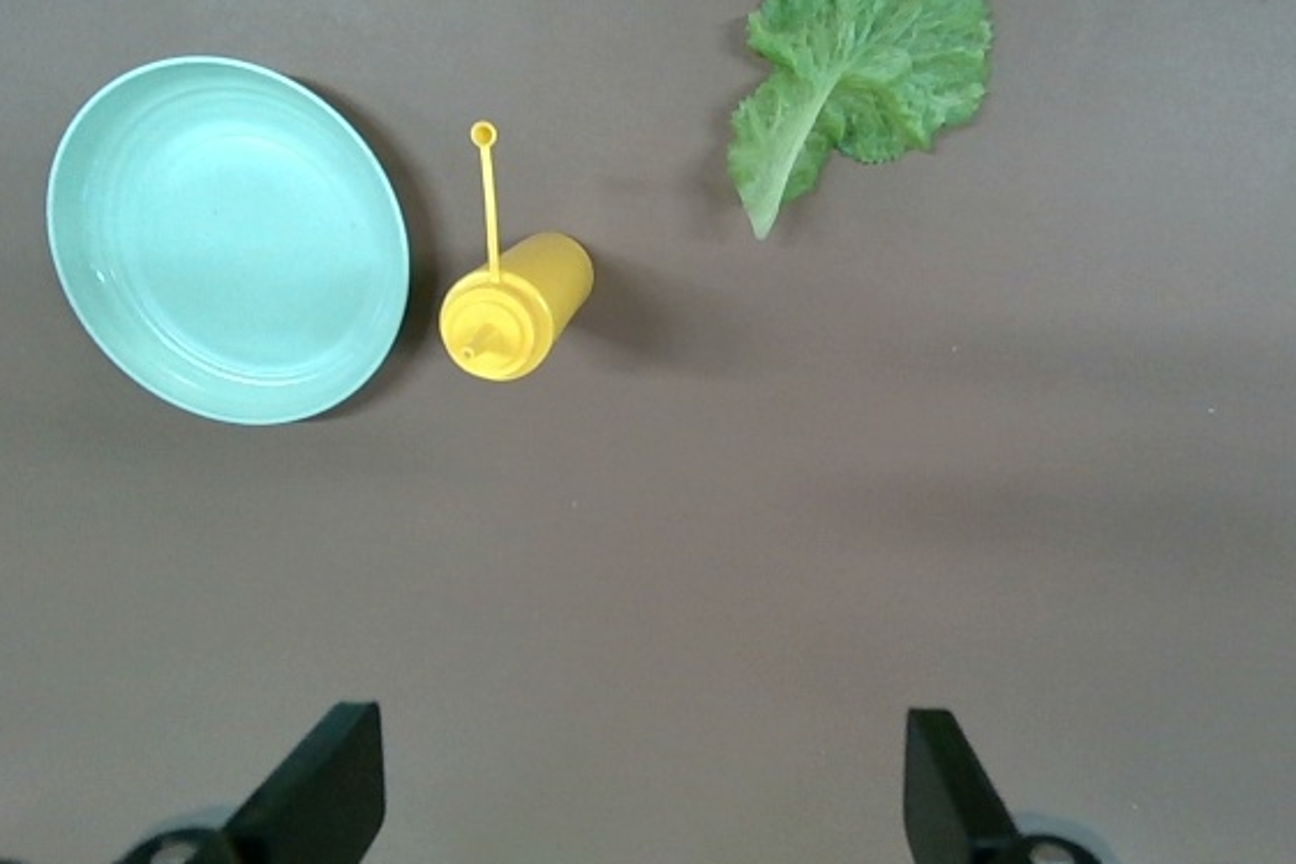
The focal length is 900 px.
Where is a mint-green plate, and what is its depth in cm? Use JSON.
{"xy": [227, 239], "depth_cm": 50.1}
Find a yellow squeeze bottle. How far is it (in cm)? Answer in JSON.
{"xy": [518, 303], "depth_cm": 36.3}
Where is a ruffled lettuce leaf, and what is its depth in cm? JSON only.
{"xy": [867, 54], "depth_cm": 44.8}
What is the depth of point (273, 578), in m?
0.57
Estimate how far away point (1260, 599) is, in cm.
55.0
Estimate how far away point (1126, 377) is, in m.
0.51
